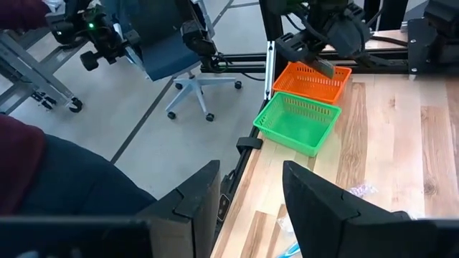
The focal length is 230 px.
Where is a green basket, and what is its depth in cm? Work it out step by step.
Pixel: (295, 121)
Endpoints: (285, 145), (305, 98)
Apparent span = √((305 − 285)² + (145 − 98)²) = 51 px
Real span ≈ 11.7 cm
Distance = focal length × real span / apparent span = 230 × 11.7 / 51 = 52.8 cm
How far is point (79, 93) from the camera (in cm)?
279.9
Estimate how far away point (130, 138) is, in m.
2.027
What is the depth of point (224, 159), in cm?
159.7
